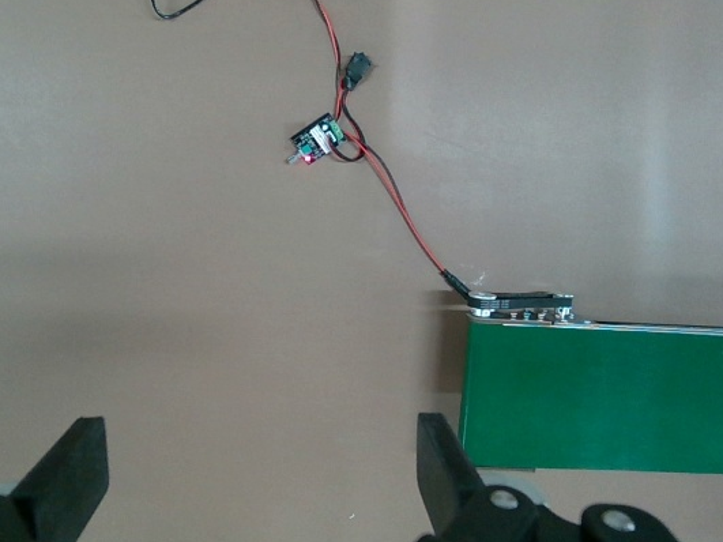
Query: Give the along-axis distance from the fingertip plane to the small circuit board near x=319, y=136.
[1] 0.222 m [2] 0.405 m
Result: 2
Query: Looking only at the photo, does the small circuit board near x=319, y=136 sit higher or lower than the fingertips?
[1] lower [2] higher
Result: 2
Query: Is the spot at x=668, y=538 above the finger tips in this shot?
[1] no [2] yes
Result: 1
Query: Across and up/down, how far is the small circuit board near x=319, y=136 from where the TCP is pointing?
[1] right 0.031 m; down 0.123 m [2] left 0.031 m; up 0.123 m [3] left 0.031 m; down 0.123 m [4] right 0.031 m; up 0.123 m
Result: 4
